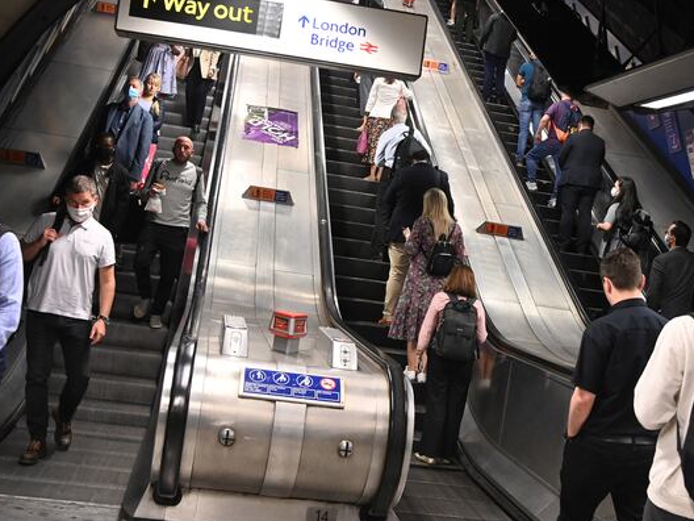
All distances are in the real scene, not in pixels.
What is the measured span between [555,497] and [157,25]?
194 inches

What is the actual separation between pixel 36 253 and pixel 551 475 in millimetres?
3946

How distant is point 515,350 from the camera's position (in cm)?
756

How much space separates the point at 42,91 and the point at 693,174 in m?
9.61

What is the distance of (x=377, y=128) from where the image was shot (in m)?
12.6

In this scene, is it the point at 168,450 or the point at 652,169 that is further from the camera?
the point at 652,169

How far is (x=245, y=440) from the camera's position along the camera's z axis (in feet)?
16.7

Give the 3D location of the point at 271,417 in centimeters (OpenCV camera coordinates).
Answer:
(-44, 91, 514)

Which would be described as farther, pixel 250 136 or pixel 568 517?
pixel 250 136

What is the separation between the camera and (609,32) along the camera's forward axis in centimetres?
1715

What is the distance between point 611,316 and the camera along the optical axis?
4.13 m

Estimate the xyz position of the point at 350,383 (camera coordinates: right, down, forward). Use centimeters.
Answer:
(2, 74, 538)

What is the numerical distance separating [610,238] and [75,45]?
26.0 ft

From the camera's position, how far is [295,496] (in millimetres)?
5201

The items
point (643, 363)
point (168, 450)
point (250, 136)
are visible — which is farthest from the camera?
point (250, 136)

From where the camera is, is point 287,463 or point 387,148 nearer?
point 287,463

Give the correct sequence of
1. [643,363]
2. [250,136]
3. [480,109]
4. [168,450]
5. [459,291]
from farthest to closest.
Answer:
[480,109] > [250,136] > [459,291] > [168,450] > [643,363]

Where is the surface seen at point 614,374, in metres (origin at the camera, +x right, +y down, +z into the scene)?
(1.21, 0.51, 4.04)

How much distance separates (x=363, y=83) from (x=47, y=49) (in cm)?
528

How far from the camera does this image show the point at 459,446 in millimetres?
7914

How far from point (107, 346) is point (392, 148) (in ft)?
14.6

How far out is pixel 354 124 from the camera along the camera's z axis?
1467 cm

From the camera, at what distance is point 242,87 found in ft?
46.2
